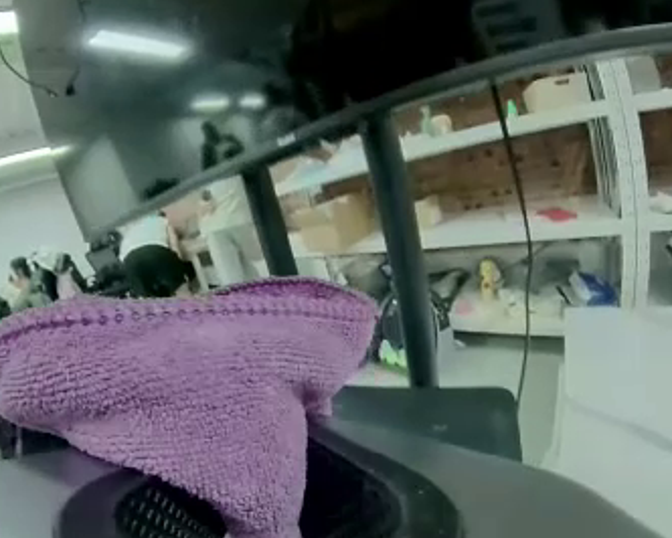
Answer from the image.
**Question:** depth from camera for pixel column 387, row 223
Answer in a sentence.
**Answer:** Seen from the camera, pixel column 387, row 223 lies at a depth of 0.42m.

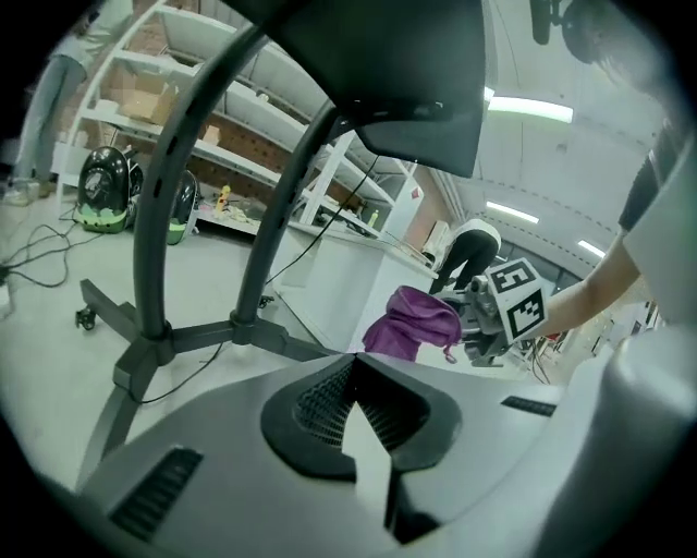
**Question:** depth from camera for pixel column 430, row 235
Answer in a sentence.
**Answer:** Seen from the camera, pixel column 430, row 235 lies at a depth of 4.23m.

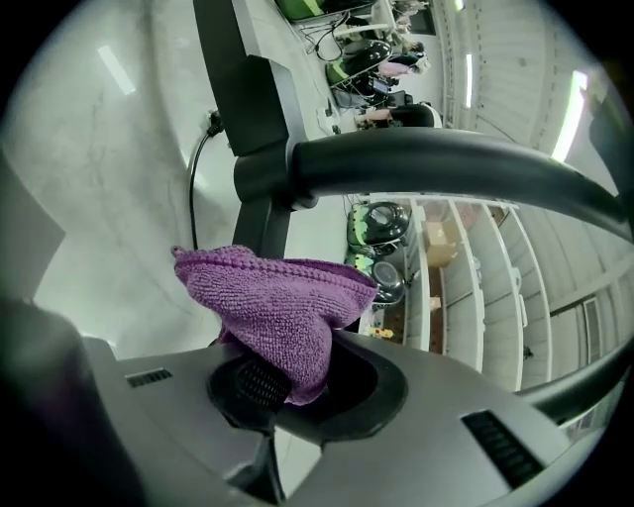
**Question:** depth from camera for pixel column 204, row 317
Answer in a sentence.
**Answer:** Seen from the camera, pixel column 204, row 317 lies at a depth of 0.17m.

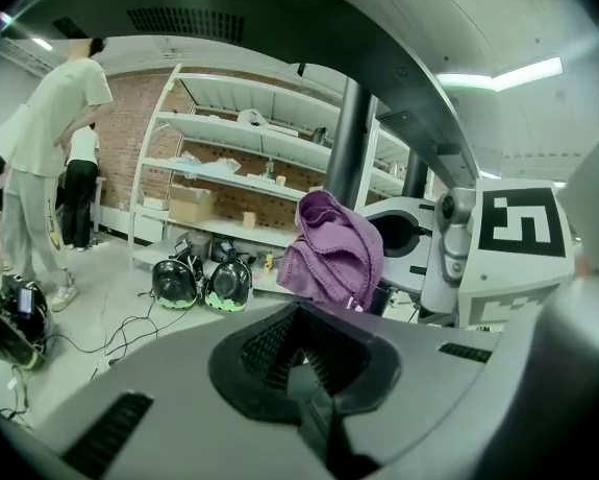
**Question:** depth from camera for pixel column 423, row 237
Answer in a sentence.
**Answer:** Seen from the camera, pixel column 423, row 237 lies at a depth of 0.12m.

